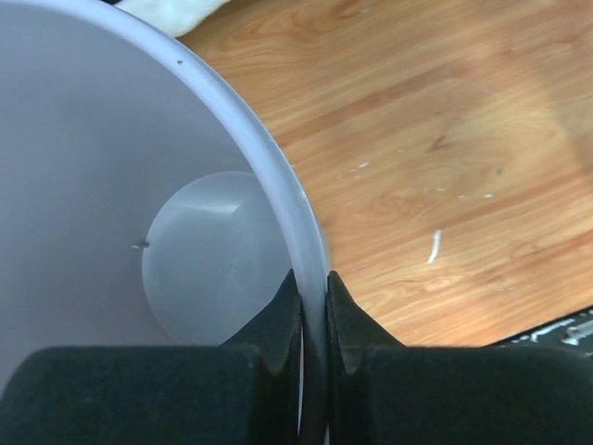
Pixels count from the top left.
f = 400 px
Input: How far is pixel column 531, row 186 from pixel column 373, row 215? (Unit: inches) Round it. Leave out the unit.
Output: 6
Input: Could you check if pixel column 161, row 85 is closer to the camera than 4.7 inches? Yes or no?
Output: no
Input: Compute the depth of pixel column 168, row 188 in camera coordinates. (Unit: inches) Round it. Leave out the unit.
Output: 9
